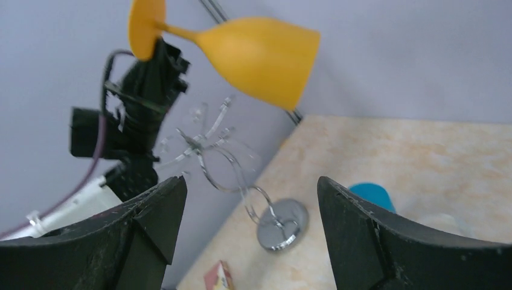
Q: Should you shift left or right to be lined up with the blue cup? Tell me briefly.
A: Hmm, right.
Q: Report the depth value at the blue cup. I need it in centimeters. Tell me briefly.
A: 40.0 cm or so.
